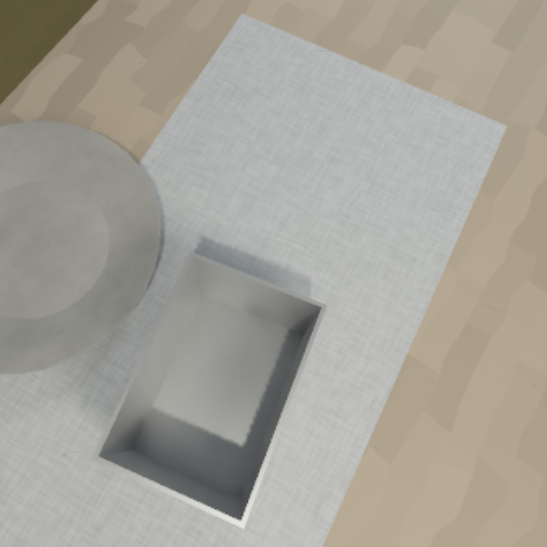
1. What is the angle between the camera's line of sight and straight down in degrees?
About 19 degrees
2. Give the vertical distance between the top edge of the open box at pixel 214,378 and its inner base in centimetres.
About 8 cm
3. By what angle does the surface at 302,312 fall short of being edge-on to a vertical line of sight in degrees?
About 0 degrees
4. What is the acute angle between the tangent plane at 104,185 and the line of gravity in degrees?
About 66 degrees
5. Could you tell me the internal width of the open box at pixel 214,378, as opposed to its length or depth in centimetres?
About 8 cm
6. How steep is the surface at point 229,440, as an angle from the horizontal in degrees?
About 0 degrees
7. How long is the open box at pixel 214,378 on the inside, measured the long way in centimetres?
About 13 cm
